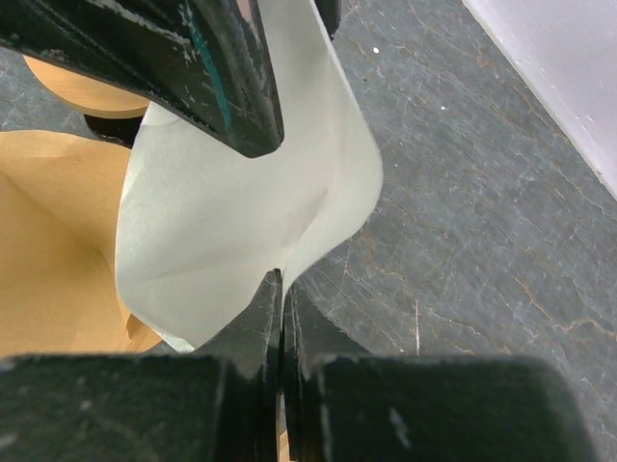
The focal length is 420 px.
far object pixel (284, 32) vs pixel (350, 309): Pixel (350, 309).
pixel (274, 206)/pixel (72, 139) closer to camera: Pixel (274, 206).
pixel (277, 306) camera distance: 0.108 m.
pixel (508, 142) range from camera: 0.483 m.
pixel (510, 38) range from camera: 0.517 m.
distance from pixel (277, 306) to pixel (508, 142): 0.458 m.
